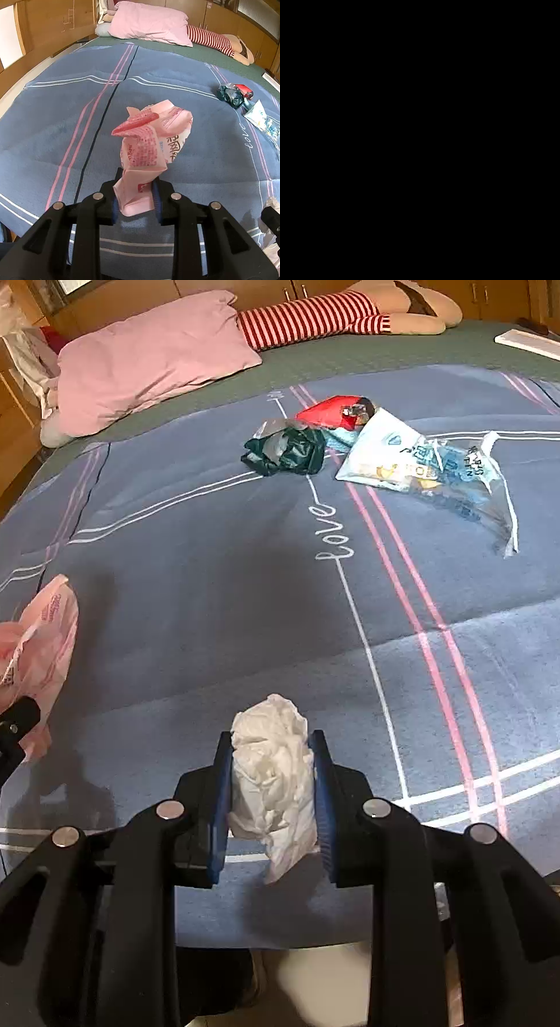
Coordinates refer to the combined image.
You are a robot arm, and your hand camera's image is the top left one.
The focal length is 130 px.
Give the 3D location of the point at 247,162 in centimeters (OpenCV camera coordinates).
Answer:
(19.5, 4.0, 17.9)

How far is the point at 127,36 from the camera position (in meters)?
0.571

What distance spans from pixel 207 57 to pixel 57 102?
0.685m

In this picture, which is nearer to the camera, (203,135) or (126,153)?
(126,153)

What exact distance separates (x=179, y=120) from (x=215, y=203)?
0.071 m

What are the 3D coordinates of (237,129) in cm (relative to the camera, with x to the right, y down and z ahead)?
(20.5, -2.2, 22.4)

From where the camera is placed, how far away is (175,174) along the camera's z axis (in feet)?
0.540

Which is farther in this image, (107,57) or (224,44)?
(224,44)

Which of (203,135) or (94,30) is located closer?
(203,135)

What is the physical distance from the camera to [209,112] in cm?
24.4

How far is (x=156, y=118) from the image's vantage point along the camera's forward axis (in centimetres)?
9.6

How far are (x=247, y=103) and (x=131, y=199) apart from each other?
0.373 m

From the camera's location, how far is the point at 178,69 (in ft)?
1.153

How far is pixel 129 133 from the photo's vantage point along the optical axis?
8.2cm

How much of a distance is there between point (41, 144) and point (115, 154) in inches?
5.06

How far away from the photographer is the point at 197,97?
10.63 inches

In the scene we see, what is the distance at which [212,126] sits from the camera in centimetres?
22.1

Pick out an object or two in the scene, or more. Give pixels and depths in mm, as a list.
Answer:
- crumpled pink wrapper (148, 151): 81 mm
- blue blanket (34, 140): 175 mm
